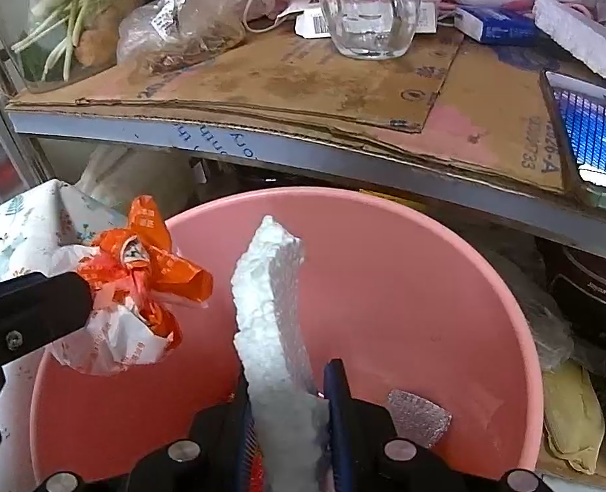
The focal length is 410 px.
The crumpled orange-and-white wrapper at pixel column 136, row 309 is how far from the camera? Round it.
=> Approximately 0.12 m
If you stretched a string from the cardboard-covered shelf at pixel column 289, row 99 straight to the silver wrapper at pixel column 421, row 415, how long would it be? Round it.
=> Approximately 0.22 m
Looking from the camera, how much further away is the silver wrapper at pixel column 421, row 415 than the pink basin at pixel column 426, row 231? Round it.
=> Approximately 0.04 m
Length of the straight line joining the pink basin at pixel column 426, row 231 and the point at column 267, row 370? Round it.
=> Approximately 0.12 m
Is the point at column 496, row 158 or the cardboard-covered shelf at pixel column 289, row 99 the nearer one?
=> The point at column 496, row 158
